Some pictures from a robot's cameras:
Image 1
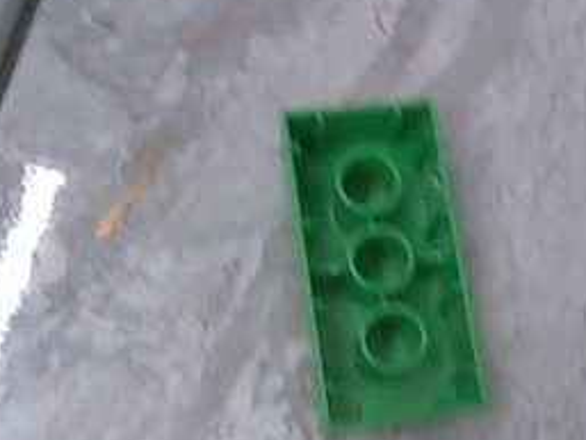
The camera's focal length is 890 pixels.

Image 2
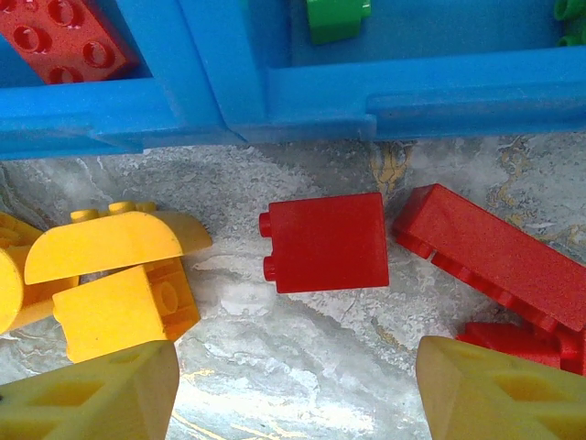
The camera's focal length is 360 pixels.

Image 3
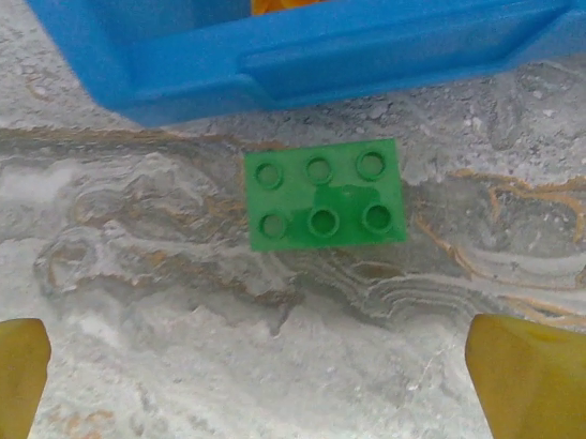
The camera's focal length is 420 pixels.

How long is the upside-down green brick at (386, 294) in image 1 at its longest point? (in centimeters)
6.5 centimetres.
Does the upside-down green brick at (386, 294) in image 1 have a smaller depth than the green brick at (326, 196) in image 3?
No.
